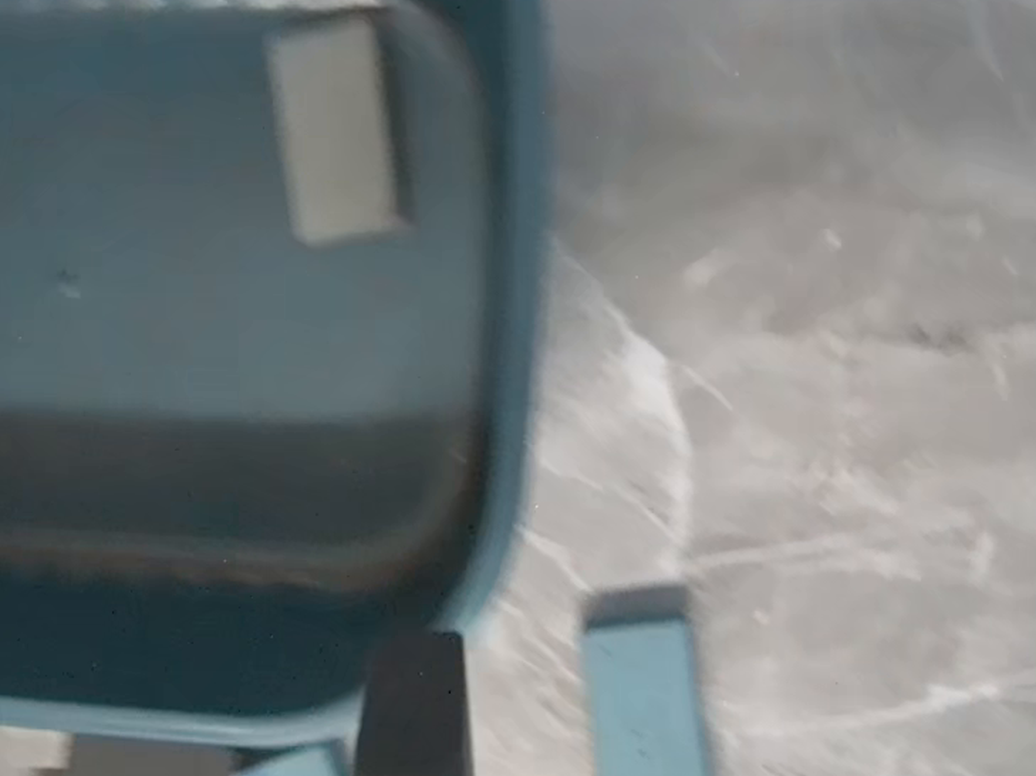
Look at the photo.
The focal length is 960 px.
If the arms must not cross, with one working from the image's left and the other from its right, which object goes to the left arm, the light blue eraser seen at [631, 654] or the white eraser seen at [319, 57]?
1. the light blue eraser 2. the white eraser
2
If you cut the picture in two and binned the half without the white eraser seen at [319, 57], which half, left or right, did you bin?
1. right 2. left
1
